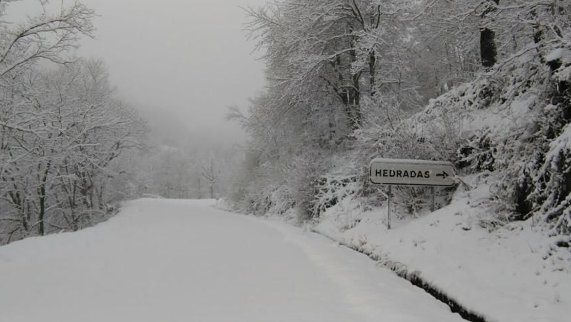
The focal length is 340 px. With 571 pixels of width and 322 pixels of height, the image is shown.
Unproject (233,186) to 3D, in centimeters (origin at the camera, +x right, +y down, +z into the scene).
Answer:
(-453, 218, 2889)

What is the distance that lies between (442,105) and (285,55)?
9355 mm

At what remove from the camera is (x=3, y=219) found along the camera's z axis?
48.7 ft

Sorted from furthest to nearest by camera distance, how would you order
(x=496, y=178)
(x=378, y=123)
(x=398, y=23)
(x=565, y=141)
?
(x=398, y=23) > (x=378, y=123) > (x=496, y=178) > (x=565, y=141)

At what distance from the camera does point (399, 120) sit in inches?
344

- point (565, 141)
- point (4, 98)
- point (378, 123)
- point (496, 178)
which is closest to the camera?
point (565, 141)

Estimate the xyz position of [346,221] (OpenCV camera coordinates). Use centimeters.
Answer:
(174, 176, 988)

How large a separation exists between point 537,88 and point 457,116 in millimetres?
2496

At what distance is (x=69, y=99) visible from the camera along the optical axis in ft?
52.2

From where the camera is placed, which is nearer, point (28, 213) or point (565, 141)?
point (565, 141)

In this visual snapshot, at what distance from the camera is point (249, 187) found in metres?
24.2

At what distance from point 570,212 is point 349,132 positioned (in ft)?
37.7

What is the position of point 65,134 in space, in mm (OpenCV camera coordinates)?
(-8749, -1066, 13027)

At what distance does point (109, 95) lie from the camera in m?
23.4

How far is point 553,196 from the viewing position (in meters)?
4.62

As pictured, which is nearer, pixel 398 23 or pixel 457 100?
pixel 457 100

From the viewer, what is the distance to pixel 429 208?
791 centimetres

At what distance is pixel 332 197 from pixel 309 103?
6009mm

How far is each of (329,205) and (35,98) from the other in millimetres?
13577

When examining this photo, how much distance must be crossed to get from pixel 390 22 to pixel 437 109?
8.27 meters

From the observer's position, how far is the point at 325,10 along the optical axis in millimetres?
13890

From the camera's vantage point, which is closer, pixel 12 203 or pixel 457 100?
pixel 457 100

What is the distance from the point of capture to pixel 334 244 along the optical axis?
337 inches
